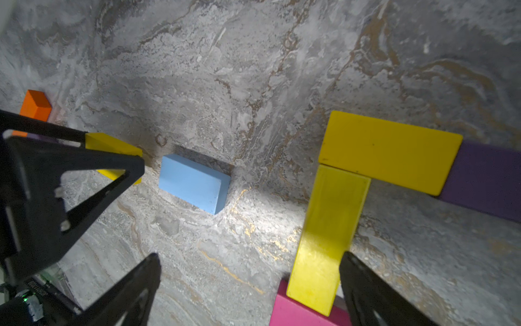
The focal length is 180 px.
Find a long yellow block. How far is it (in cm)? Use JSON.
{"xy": [328, 237], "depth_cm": 11.5}
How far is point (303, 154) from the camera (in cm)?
12.9
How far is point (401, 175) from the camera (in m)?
0.10
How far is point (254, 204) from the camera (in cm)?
14.7
